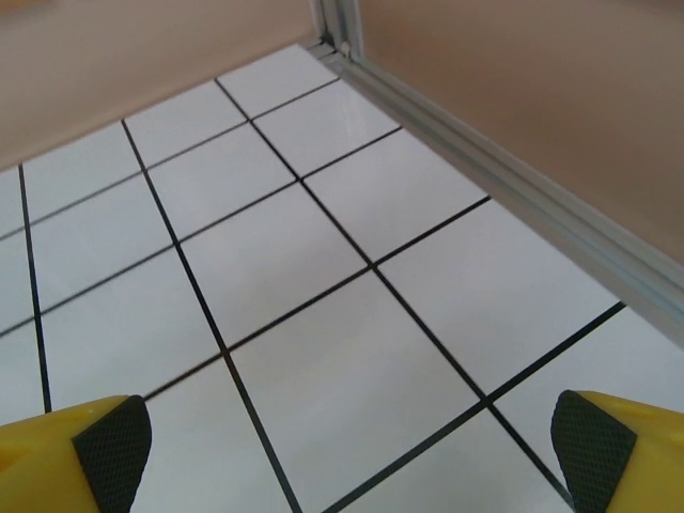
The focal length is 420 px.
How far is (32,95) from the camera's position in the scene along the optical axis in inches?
15.38

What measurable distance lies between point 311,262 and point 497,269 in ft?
0.369

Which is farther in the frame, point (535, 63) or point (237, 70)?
point (237, 70)

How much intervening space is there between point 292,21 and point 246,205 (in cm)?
27.8

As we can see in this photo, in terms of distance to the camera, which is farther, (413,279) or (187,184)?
(187,184)

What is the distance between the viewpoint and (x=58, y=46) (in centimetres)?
37.9

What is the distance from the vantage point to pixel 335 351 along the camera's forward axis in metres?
0.230

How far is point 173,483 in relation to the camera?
200mm

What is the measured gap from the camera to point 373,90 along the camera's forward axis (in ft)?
1.251

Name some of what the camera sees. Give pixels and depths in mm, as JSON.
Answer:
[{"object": "metal rail", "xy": [503, 177], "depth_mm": 287}]

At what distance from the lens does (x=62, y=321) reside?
0.271m

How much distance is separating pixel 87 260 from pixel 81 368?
89mm

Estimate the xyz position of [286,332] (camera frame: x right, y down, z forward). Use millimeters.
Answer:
(-31, 41, 241)

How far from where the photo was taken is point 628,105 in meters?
0.244

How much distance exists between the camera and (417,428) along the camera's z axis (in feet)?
0.653

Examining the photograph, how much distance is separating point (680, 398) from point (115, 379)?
28.6 cm

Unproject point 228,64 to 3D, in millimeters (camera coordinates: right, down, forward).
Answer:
(-123, -213, 456)

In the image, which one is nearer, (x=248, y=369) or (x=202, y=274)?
(x=248, y=369)
